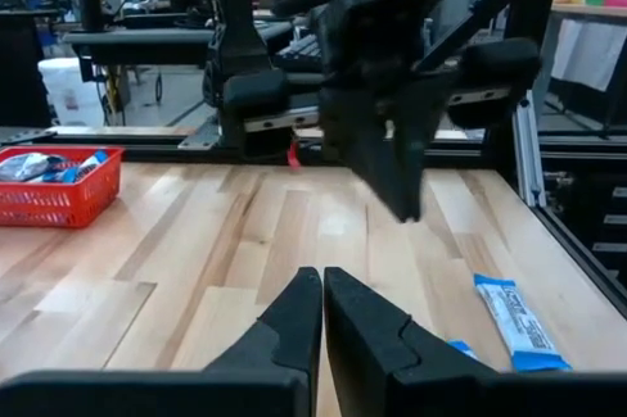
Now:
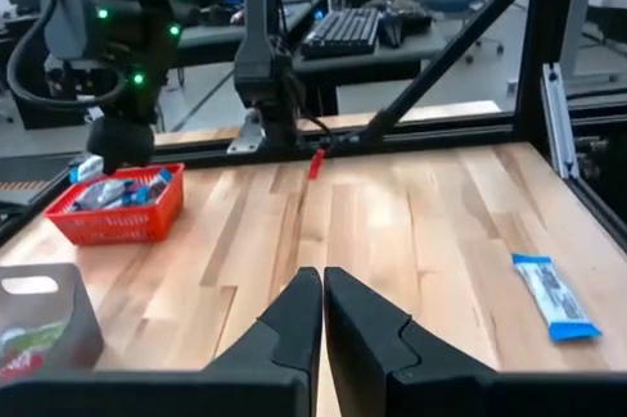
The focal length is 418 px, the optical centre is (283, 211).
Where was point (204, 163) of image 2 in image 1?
[152, 156]
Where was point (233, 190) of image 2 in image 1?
[177, 185]
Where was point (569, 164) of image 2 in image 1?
[537, 193]
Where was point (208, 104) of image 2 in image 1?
[182, 122]
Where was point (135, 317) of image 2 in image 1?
[25, 308]
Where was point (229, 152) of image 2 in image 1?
[180, 147]
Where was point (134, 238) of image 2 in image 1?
[50, 221]
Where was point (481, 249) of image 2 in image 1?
[440, 267]
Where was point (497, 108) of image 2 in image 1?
[465, 136]
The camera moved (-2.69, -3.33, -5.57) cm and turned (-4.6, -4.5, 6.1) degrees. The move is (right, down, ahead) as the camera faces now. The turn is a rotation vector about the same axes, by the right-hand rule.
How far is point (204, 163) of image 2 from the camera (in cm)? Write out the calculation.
Same point in image 1: (152, 156)
Lens distortion: small
Corrected for the turn = (152, 156) rotated by (4.6, 4.5, -6.1) degrees = (179, 136)
Disparity in y = 136 - 163 = -27 px
Pixels from centre = 136 - 211 = -75 px
Depth = (focal length * move down - pixels from centre * move ahead) / disparity = (418 * (-3.33) - (-75) * (-5.57)) / (-27) = (-1391.94 - 417.75) / (-27) = -1809.69 / (-27) = 67.0 cm
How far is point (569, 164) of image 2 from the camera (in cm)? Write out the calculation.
Same point in image 1: (537, 193)
Lens distortion: small
Corrected for the turn = (537, 193) rotated by (4.6, 4.5, -6.1) degrees = (582, 127)
Disparity in y = 127 - 164 = -37 px
Pixels from centre = 127 - 211 = -84 px
Depth = (focal length * move down - pixels from centre * move ahead) / disparity = (418 * (-3.33) - (-84) * (-5.57)) / (-37) = (-1391.94 - 467.88) / (-37) = -1859.82 / (-37) = 50.3 cm
